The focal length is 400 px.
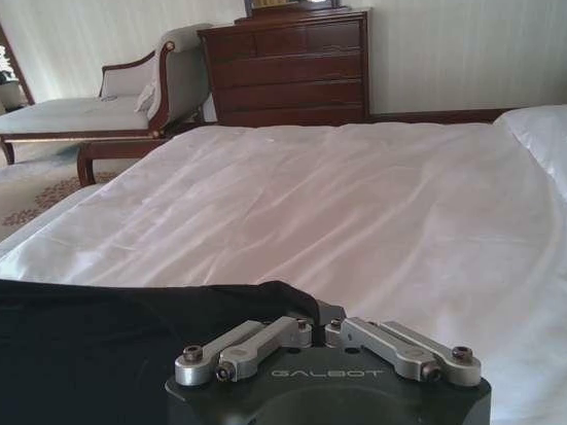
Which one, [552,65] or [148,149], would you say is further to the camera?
[552,65]

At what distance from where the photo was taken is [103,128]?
3043 millimetres

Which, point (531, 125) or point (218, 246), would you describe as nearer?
point (218, 246)

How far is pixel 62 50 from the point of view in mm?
3670

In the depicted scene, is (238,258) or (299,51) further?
(299,51)

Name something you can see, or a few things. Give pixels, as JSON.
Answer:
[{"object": "fabric", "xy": [83, 352]}]

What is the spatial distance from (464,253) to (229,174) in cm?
64.3

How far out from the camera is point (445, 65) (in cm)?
297.6

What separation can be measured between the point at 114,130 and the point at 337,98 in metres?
1.649

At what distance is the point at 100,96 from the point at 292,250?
3559 mm

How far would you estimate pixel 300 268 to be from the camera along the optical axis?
2.295 feet

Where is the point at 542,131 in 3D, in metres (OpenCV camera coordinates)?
(0.671, -0.211, 1.021)

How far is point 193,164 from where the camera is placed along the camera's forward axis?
3.955 feet

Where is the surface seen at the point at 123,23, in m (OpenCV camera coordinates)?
(-1.333, -1.586, 3.410)

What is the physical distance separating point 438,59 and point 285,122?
4.054ft

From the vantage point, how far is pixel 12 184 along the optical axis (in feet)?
10.090

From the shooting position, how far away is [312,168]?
1.071 meters

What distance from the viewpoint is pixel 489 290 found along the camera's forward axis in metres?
0.583
